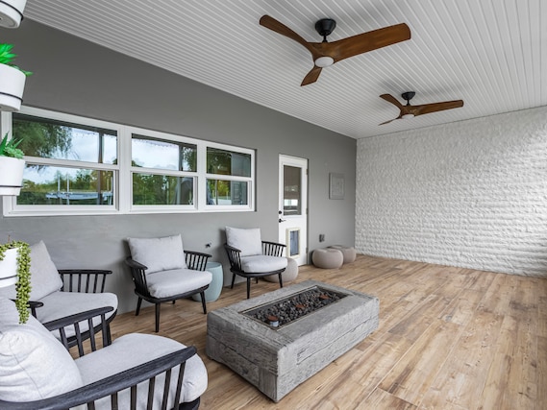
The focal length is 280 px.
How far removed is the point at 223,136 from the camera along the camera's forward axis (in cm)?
389

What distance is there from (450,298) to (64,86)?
487 centimetres

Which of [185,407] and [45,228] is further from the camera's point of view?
[45,228]

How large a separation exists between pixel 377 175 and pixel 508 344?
438 centimetres

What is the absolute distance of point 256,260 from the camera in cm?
352

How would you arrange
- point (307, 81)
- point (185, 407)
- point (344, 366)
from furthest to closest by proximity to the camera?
1. point (307, 81)
2. point (344, 366)
3. point (185, 407)

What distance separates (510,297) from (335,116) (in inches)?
145

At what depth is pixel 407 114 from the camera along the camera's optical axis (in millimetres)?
3980

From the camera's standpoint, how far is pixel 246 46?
2.82m

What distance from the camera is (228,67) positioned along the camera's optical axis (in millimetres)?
3236

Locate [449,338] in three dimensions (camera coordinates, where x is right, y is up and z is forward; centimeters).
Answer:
(156, -119, 251)

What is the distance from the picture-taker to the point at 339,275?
15.3ft

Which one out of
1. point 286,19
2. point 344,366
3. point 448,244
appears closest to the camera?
point 344,366

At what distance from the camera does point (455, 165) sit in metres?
5.34

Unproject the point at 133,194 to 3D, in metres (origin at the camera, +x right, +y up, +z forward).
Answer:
(-1.57, 0.12, 3.08)

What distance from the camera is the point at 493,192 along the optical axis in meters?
4.97

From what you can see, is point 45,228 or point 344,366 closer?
point 344,366

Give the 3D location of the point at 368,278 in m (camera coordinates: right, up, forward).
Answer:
(1.50, -1.17, 4.43)

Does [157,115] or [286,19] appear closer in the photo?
[286,19]

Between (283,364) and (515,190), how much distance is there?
5.24 metres

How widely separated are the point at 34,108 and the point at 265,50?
2.22 metres

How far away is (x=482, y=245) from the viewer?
511 cm

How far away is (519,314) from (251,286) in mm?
3123
